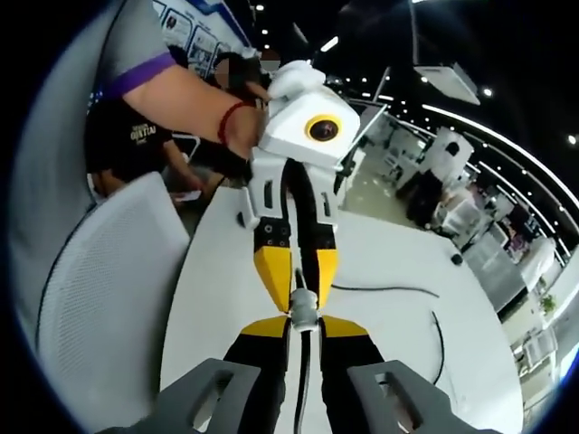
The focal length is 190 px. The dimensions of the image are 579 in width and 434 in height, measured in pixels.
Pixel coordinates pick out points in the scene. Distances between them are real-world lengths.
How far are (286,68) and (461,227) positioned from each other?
9.897ft

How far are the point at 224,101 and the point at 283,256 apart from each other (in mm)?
207

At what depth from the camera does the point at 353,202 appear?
105.51 inches

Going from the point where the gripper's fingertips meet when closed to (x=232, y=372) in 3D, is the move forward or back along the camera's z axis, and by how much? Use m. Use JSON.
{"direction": "back", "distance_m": 0.075}

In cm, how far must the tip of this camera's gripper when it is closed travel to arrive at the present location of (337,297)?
27.1

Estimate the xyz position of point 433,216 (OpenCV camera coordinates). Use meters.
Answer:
(2.017, -0.121, 2.333)

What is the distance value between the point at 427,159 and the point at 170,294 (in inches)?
151.08

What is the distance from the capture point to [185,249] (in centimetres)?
34.3

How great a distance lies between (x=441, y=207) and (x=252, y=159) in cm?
297.9

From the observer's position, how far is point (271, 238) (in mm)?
132

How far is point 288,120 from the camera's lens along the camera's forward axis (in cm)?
12.3

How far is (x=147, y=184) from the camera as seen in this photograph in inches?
9.33

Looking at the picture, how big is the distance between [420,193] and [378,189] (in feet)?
2.869

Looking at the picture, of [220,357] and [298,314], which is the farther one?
[220,357]

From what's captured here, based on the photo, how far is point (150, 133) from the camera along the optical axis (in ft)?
2.039

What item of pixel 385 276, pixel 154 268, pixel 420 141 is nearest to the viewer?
pixel 154 268

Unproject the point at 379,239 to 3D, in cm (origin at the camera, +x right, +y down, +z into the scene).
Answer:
(27.2, 4.8, 59.8)

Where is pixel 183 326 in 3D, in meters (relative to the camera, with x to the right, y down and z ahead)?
(-0.175, 0.156, 0.225)

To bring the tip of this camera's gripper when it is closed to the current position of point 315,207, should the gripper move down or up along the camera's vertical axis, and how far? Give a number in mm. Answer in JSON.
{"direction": "up", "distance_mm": 76}

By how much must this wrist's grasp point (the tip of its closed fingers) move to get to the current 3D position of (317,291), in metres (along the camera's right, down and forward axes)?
(0.011, -0.011, 0.013)

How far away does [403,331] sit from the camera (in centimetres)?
33.4

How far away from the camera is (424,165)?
2.852m

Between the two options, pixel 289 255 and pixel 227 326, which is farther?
pixel 227 326

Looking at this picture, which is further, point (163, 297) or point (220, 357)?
point (163, 297)

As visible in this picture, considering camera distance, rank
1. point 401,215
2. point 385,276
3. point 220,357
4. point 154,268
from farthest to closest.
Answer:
point 401,215 > point 385,276 > point 154,268 > point 220,357

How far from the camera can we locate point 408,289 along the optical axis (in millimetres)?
446

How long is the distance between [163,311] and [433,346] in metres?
0.582
